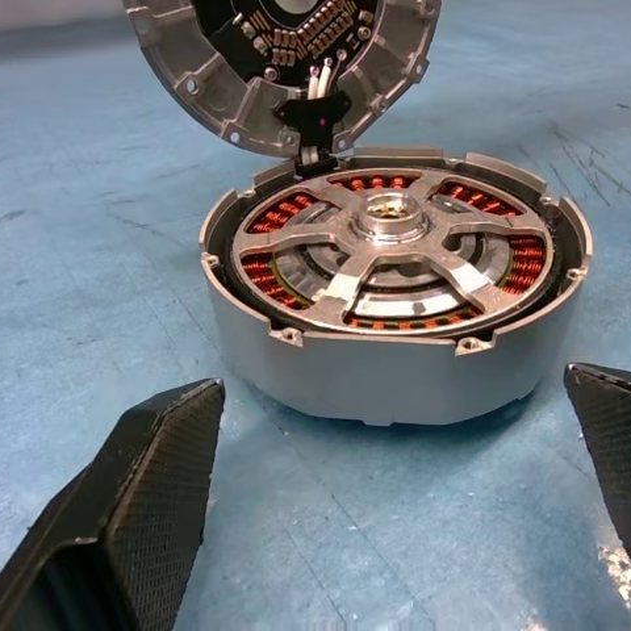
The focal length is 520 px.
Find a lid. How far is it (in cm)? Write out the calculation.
Position in the image: (283, 78)
Edges: (161, 80), (418, 80)
Size in the image = 418 − 161 = 257 px
Real size ≈ 7.5 cm
Distance = focal length × real size ÷ size in the image = 520 × 7.5 ÷ 257 = 15.2 cm
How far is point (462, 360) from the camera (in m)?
0.10
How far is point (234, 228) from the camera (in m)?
0.14
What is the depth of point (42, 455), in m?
0.12
